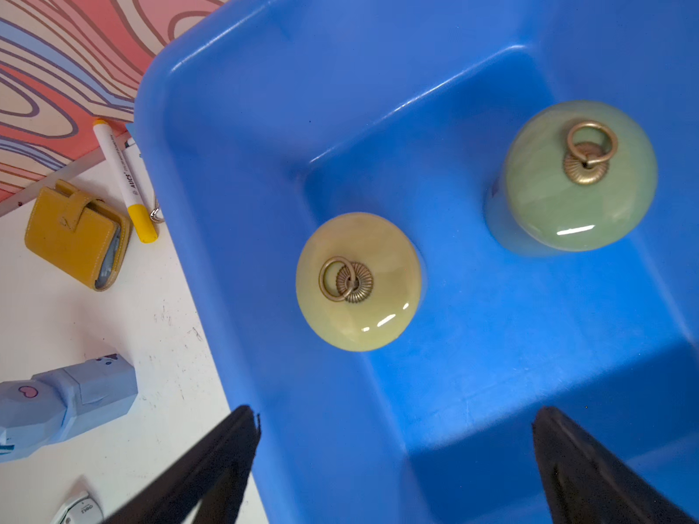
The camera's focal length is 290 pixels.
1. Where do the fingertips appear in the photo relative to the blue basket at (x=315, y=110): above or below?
below
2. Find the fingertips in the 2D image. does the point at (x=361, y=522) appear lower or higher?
lower
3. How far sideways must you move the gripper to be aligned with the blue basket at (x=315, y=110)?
2.4 inches to the left
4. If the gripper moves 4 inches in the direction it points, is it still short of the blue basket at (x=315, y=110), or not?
yes
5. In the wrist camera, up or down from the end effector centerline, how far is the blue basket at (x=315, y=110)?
3.2 inches up
